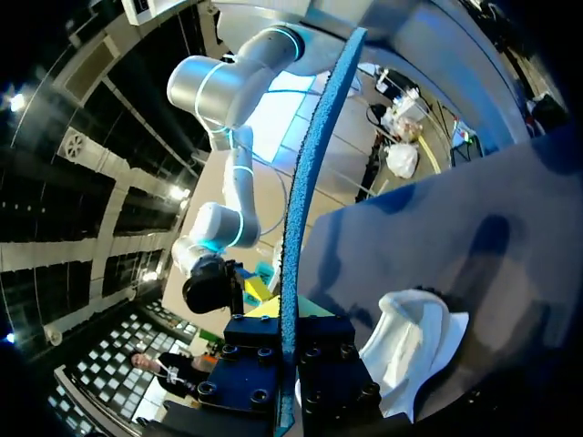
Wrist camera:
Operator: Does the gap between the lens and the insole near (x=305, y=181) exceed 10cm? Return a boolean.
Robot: false
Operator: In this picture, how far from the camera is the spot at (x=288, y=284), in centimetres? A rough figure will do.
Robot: roughly 7cm
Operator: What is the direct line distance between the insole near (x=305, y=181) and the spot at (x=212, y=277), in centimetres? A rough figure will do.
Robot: roughly 30cm
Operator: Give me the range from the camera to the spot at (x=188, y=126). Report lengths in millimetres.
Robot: roughly 4708mm
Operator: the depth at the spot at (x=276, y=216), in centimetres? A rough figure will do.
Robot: roughly 217cm
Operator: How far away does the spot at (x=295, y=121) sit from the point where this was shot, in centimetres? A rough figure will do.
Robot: roughly 216cm
